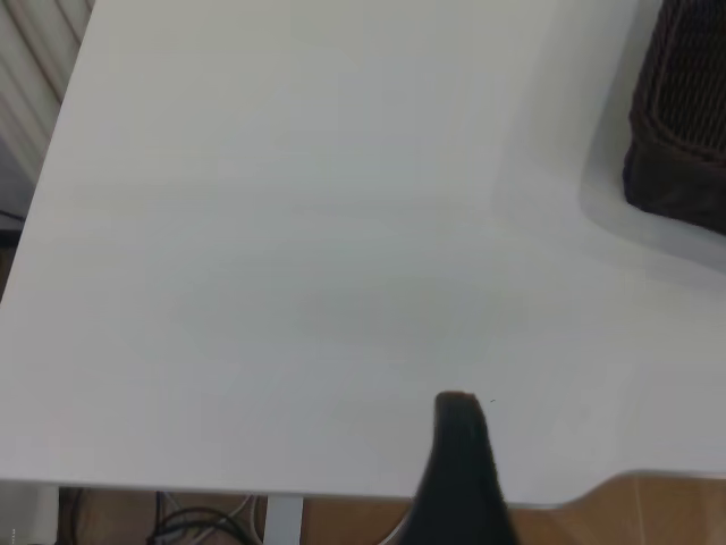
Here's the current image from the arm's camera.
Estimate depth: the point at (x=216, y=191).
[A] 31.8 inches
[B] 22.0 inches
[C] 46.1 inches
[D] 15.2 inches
B

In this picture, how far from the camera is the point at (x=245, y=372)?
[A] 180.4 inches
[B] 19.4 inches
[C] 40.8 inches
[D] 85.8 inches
B

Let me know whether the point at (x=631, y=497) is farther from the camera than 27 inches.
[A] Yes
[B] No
A

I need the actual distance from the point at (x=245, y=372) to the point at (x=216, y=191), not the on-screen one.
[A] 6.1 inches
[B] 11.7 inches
A

